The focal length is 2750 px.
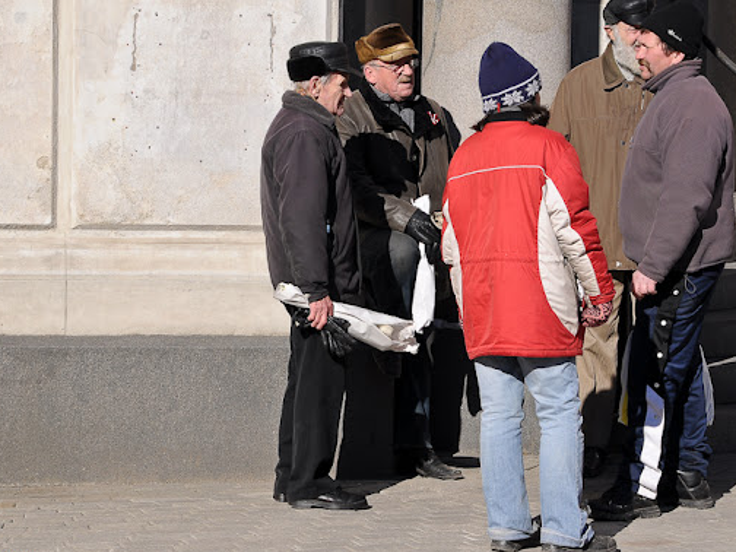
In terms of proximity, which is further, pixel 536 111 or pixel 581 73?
pixel 581 73

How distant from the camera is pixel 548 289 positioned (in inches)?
379

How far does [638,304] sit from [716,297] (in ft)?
15.4

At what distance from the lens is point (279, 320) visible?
12852 mm

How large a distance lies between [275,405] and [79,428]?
35.0 inches

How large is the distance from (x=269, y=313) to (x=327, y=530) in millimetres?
2574

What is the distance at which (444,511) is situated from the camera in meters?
11.1

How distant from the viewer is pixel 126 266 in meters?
12.8

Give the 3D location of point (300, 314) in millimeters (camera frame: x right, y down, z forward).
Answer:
(-277, 158, 11226)

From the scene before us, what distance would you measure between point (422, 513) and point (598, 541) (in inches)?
55.3

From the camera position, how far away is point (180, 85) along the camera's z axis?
12.7m

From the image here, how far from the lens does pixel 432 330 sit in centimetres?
1265

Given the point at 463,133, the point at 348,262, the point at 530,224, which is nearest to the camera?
the point at 530,224

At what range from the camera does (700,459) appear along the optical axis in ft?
37.2

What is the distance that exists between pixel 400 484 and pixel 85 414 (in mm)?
1440

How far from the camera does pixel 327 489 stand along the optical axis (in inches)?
443

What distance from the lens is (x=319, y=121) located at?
36.9ft

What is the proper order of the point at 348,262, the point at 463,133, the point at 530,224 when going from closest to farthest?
the point at 530,224
the point at 348,262
the point at 463,133

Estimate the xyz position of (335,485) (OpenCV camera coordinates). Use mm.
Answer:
(-135, 859, 11270)

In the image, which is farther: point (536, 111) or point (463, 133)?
point (463, 133)

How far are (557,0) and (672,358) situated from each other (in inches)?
150

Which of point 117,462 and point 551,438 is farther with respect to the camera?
point 117,462

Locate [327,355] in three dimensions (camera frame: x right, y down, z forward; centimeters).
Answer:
(-17, 33, 1139)
